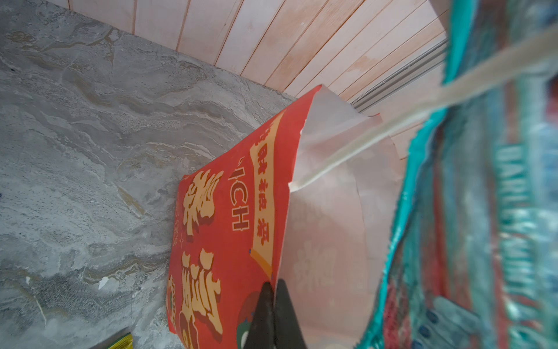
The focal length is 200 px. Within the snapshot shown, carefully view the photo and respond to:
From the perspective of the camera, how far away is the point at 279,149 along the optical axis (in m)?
0.103

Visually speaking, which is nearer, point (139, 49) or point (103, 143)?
point (103, 143)

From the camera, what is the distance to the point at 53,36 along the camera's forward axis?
10.74 inches

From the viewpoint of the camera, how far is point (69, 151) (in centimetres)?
25.0

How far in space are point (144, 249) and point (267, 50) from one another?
423mm

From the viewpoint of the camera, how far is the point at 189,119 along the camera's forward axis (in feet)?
1.188

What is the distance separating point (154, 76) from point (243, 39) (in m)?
0.184

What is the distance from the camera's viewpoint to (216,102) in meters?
0.408

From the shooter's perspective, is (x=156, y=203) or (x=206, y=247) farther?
(x=156, y=203)

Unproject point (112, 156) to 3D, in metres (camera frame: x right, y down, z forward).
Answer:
(-0.228, -0.032, 0.276)

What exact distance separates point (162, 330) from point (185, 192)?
0.573 feet

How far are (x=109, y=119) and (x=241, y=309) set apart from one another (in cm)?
32.2

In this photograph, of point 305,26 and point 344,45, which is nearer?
point 305,26

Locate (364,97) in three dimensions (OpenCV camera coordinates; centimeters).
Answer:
(30.2, -25.5, 65.1)

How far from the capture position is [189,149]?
1.135ft

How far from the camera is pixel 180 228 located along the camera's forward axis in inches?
9.07

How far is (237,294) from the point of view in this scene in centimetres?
11.3

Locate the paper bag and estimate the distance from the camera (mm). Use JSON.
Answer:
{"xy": [230, 230], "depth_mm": 129}
